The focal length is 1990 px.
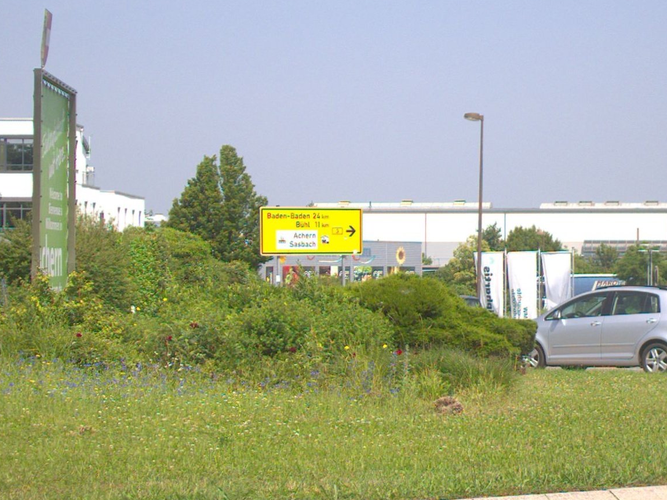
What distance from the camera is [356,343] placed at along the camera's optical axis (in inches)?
736

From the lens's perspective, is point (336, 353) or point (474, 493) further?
point (336, 353)

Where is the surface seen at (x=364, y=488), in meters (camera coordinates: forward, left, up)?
(10.57, -0.16, -1.26)

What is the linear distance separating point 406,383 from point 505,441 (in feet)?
14.0

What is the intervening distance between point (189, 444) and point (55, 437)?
913mm

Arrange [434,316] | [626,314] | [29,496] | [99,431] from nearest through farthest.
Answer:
1. [29,496]
2. [99,431]
3. [434,316]
4. [626,314]

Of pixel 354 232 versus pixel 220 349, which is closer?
pixel 220 349

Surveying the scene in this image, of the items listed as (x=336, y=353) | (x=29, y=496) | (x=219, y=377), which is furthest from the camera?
(x=336, y=353)

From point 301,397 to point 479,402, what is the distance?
1.83 metres

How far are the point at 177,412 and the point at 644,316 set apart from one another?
68.3 ft

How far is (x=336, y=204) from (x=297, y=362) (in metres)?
29.1

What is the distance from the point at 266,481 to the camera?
35.8ft

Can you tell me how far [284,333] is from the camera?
17916 millimetres

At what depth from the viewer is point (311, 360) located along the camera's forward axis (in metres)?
16.9

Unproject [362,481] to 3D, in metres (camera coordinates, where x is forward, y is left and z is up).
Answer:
(10.91, -0.16, -1.26)

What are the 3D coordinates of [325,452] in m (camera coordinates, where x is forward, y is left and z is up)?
(12.35, 0.05, -1.25)

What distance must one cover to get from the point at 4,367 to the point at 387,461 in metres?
4.34

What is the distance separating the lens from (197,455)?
38.8ft

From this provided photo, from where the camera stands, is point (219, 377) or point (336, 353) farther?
point (336, 353)

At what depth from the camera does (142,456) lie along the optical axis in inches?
463

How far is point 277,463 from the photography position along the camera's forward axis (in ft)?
38.3

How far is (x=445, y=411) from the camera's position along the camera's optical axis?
15677 millimetres

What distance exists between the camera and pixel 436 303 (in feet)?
83.6
